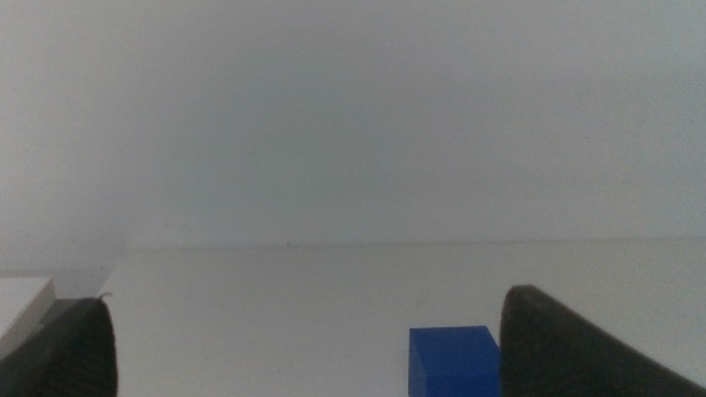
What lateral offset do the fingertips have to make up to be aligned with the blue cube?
9.8 cm right
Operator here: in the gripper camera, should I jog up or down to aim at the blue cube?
Down
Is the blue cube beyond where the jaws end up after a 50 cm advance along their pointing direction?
No
